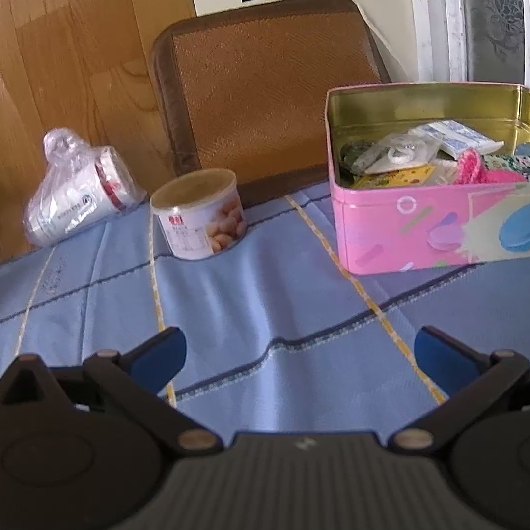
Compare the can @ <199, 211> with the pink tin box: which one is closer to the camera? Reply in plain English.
From the camera's viewpoint, the closer of the can @ <199, 211> and the pink tin box is the pink tin box.
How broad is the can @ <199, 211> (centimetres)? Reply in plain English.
The can @ <199, 211> is roughly 7.1 centimeters across.
